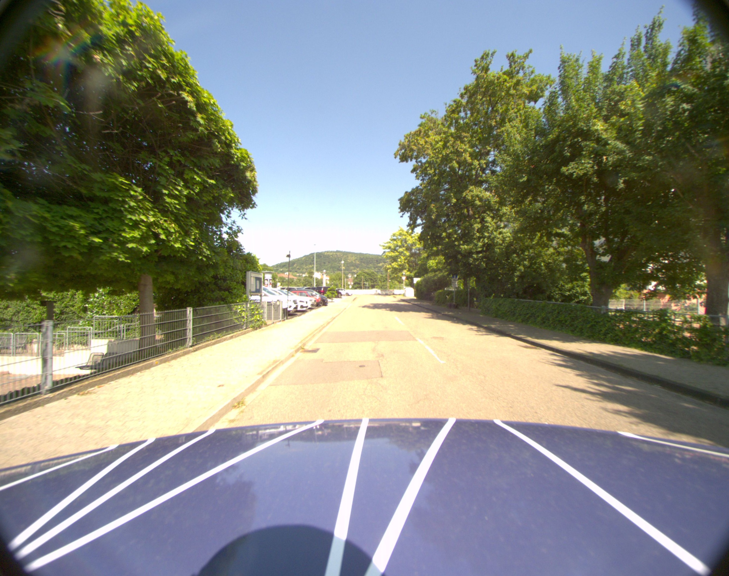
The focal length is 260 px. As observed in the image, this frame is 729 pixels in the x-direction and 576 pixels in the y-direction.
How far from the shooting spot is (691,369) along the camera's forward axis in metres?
5.32

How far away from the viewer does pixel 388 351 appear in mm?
8300

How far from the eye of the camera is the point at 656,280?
7.74 meters

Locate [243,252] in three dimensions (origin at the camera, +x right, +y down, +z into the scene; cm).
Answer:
(-418, -130, 874)

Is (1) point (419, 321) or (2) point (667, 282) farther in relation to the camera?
(1) point (419, 321)

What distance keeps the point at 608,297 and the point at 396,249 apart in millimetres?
43693

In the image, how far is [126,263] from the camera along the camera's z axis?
435cm

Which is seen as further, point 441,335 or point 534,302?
point 534,302

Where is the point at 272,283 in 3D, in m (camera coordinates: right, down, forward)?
(-16.89, -1.32, 46.16)

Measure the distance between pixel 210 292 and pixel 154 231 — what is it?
3565 mm

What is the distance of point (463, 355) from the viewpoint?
26.6ft

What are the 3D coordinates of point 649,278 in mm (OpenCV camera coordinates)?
(8662, -375, 7817)

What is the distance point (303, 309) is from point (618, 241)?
14.5 m

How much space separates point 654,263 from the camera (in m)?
6.23

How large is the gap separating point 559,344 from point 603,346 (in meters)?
1.65

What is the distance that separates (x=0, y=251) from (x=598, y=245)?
13.1 metres

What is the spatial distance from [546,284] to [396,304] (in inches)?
913

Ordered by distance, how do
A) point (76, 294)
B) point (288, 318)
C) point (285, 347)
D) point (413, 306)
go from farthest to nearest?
point (413, 306) → point (288, 318) → point (285, 347) → point (76, 294)

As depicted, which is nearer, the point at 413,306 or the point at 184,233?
the point at 184,233

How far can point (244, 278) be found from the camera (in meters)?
8.57

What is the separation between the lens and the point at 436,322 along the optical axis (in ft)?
55.3

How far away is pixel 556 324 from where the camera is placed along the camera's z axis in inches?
363

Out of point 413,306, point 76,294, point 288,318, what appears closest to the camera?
point 76,294
